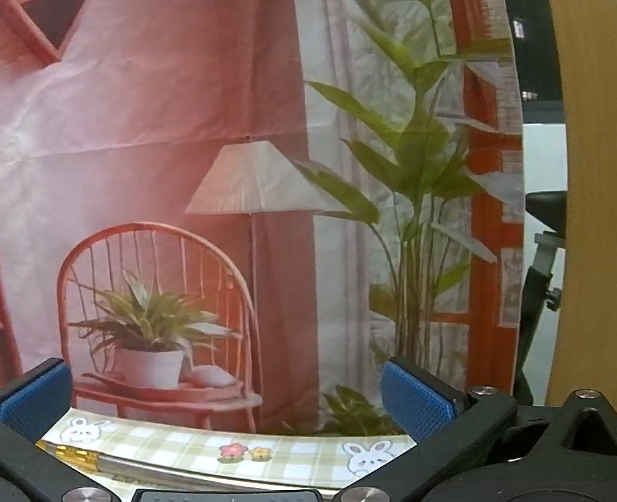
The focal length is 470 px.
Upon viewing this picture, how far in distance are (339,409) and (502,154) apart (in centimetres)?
56.1

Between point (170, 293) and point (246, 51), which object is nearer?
point (246, 51)

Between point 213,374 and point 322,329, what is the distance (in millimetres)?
230

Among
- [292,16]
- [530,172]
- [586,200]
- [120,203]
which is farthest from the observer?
[530,172]

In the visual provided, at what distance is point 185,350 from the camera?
0.876 metres

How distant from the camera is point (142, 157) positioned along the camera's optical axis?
2.635ft

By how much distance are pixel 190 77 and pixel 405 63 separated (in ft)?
1.231

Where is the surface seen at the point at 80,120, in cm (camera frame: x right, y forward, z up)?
(-42.1, 79.3, 24.8)

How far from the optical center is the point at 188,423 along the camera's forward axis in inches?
35.56

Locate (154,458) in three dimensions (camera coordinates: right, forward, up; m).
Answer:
(-0.218, 0.628, -0.309)

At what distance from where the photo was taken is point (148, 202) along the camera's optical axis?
819 mm

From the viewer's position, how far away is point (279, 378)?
0.883 meters

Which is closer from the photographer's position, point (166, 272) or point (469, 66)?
point (469, 66)

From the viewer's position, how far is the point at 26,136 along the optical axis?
2.628 ft

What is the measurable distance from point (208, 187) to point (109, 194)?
19.2 centimetres

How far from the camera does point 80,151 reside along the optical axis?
805 millimetres

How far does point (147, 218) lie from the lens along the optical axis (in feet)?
2.707

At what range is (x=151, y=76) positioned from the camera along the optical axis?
774 mm

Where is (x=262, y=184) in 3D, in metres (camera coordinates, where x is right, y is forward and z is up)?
(-0.078, 0.807, 0.115)

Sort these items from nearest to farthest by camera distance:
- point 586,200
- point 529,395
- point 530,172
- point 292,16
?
point 586,200
point 292,16
point 529,395
point 530,172

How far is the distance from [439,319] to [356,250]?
201mm

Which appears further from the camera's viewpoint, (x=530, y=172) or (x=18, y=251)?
(x=530, y=172)

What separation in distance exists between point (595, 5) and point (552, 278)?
66.8 centimetres
